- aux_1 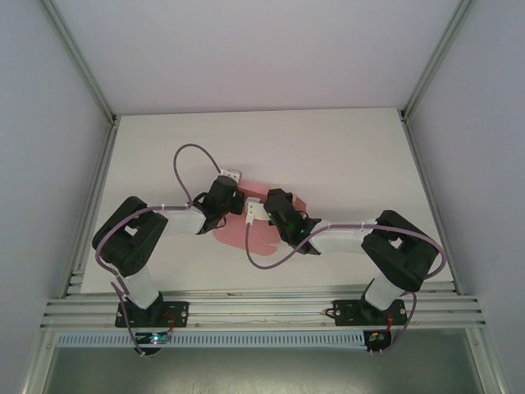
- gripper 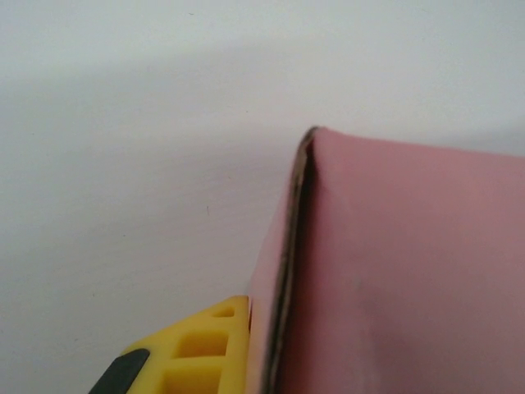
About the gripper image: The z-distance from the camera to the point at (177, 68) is 16.7 cm.
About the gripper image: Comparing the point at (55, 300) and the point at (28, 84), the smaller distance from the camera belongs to the point at (55, 300).
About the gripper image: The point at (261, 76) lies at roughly 17.0 cm from the camera.
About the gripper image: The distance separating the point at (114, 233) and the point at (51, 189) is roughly 3.4 cm.
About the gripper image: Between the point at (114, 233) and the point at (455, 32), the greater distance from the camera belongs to the point at (455, 32).
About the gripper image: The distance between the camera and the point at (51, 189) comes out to 13.5 cm.
